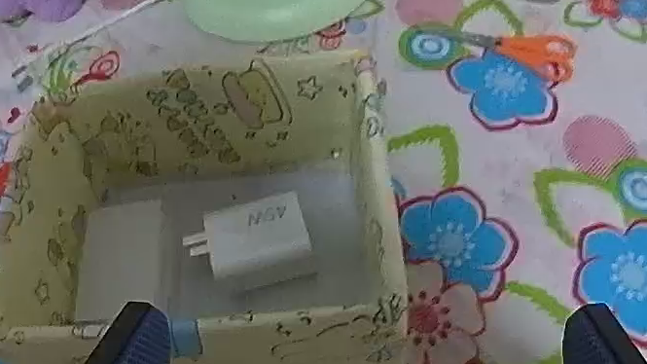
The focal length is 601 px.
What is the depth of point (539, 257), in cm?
34.3
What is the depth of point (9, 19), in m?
0.53
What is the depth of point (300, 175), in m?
0.38
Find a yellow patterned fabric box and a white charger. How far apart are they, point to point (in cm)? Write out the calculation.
Yellow patterned fabric box: at (273, 344), depth ≈ 23.0 cm
White charger: at (259, 234), depth ≈ 32.1 cm
Difference across the image ≈ 3.9 cm
Depth difference = 32.1 − 23.0 = 9.1 cm
Straight-line distance = √(difference across the image² + depth difference²) = √(3.9² + 9.1²) = 9.9 cm
